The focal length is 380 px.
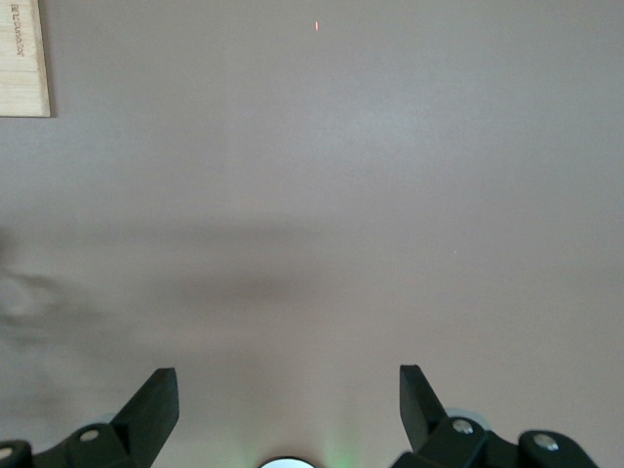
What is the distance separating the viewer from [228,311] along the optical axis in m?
0.643

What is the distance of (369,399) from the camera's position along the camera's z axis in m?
0.667

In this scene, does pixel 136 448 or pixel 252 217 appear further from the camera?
pixel 252 217

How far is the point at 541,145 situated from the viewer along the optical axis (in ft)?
1.926

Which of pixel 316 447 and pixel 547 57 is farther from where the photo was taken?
pixel 316 447

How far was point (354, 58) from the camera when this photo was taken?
570 millimetres

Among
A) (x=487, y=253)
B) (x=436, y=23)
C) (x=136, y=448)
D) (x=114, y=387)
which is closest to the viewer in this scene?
(x=136, y=448)

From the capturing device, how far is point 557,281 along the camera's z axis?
0.624 m

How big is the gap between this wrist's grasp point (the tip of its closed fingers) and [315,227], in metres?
0.458

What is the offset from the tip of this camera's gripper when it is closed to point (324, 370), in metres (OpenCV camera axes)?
(0.028, 0.175, 0.494)

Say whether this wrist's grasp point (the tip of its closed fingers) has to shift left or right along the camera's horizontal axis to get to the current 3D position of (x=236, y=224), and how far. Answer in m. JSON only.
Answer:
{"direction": "left", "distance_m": 0.117}

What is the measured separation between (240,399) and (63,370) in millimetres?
319

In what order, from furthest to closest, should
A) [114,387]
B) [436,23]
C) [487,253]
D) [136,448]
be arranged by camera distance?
[114,387], [487,253], [436,23], [136,448]

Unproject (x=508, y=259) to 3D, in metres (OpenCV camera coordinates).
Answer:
(0.320, 0.040, 0.619)

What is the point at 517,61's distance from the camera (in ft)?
1.859

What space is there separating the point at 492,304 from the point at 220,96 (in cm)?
55.9

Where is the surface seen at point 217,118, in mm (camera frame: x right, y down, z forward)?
(-151, -183, 589)

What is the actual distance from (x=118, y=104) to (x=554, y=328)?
80.6 centimetres

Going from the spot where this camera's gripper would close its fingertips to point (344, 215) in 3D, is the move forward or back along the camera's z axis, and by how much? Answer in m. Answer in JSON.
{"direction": "forward", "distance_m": 0.448}

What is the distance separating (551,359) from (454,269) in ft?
0.784

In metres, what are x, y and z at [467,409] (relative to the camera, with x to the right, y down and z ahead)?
(0.272, 0.309, 0.667)

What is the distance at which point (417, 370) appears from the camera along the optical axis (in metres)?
0.141

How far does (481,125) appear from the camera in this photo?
0.584m

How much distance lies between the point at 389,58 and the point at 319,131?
0.152 m

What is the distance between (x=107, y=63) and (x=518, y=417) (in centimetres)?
90.9

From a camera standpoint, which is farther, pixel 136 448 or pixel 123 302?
pixel 123 302

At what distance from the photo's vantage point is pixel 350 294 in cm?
63.5
